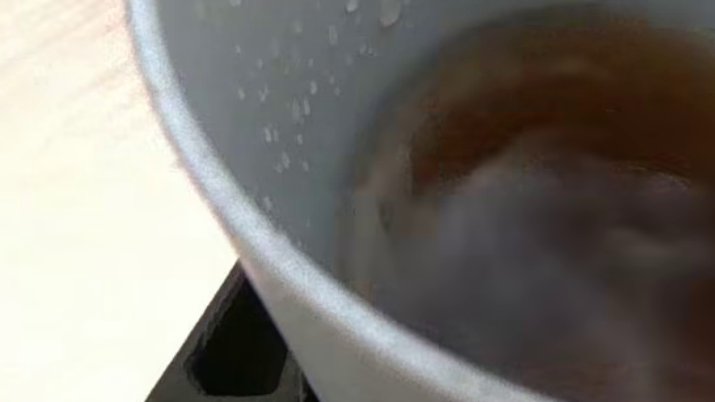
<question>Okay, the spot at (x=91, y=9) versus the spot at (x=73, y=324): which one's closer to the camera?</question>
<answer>the spot at (x=73, y=324)</answer>
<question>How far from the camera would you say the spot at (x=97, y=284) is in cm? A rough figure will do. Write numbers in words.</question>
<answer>thirty centimetres</answer>
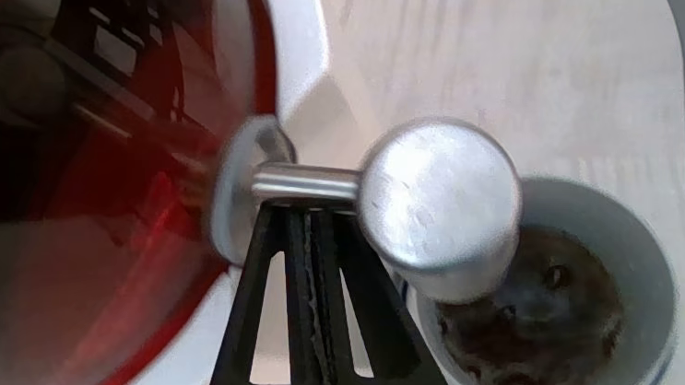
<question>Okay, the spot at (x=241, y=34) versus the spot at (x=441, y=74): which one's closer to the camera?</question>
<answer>the spot at (x=241, y=34)</answer>
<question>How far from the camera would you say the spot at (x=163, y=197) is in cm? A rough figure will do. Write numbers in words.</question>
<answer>eleven centimetres</answer>
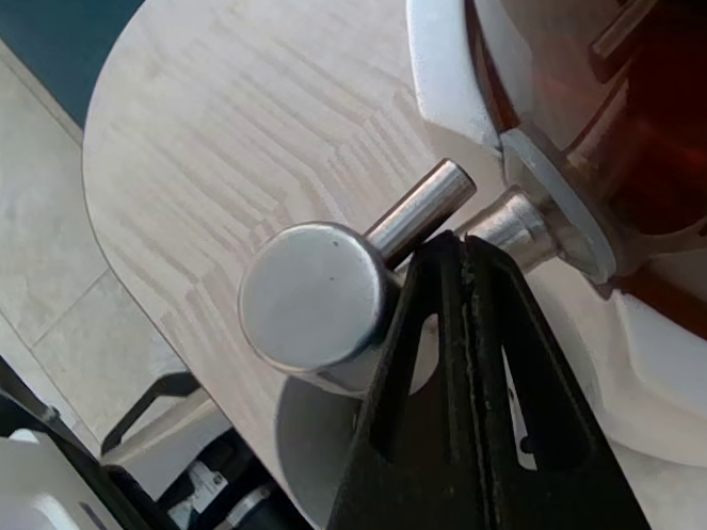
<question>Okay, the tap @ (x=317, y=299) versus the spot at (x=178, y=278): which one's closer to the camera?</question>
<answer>the tap @ (x=317, y=299)</answer>
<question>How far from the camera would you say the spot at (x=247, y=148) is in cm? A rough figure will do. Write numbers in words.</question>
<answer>forty-two centimetres</answer>
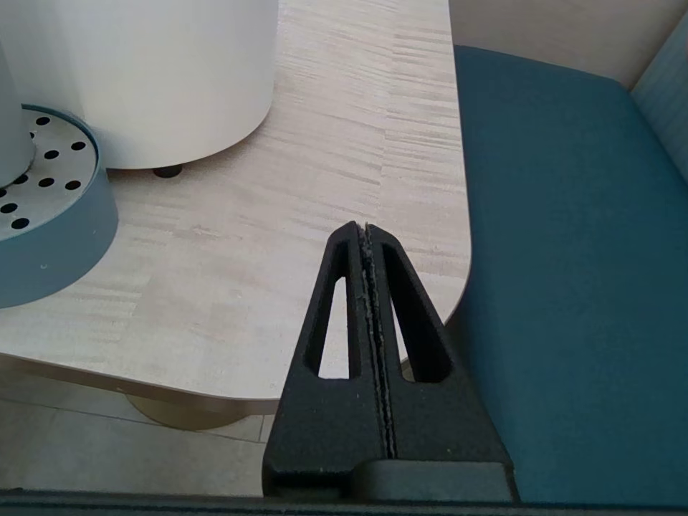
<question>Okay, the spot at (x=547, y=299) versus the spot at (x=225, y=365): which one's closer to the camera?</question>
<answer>the spot at (x=225, y=365)</answer>
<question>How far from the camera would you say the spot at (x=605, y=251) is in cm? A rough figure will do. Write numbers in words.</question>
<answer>sixty-seven centimetres</answer>
